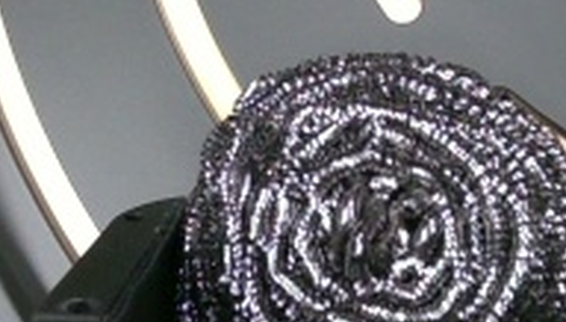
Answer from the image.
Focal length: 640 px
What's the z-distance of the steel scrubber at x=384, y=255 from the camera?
Roughly 6.8 cm from the viewpoint.
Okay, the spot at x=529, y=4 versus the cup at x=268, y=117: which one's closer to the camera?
I can't see the cup here.
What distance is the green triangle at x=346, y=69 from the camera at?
I can't see the green triangle here.
